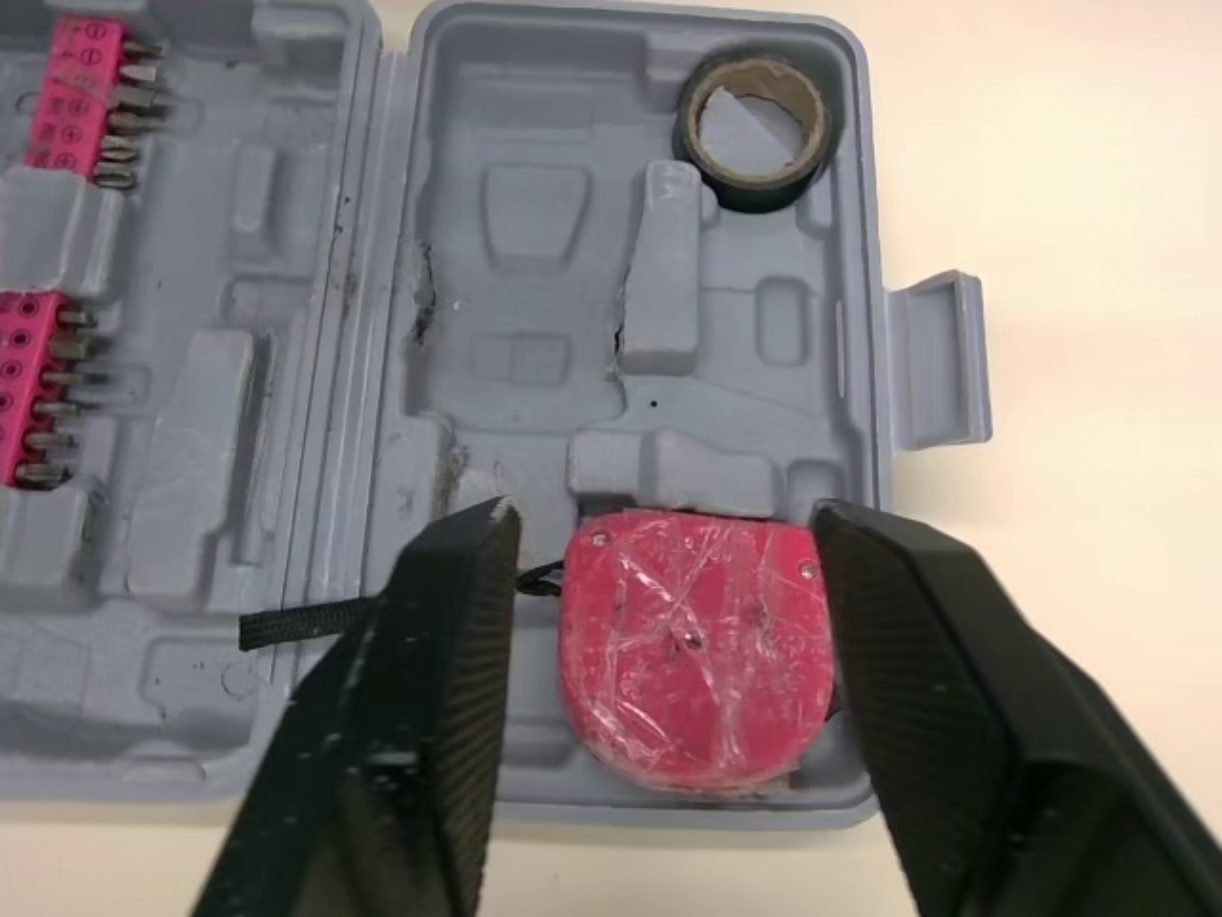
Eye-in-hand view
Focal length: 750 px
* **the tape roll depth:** 7.8 in
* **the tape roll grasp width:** 1.7 in
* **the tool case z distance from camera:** 7.1 in
